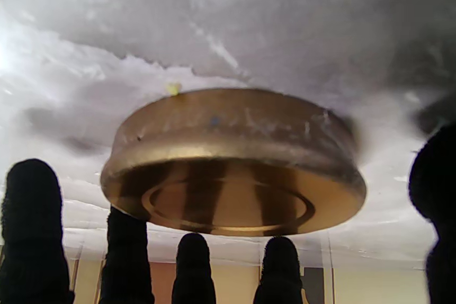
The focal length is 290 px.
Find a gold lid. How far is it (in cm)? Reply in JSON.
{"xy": [234, 163], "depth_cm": 6.8}
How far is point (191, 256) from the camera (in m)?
0.14
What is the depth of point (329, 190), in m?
0.08
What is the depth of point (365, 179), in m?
0.12
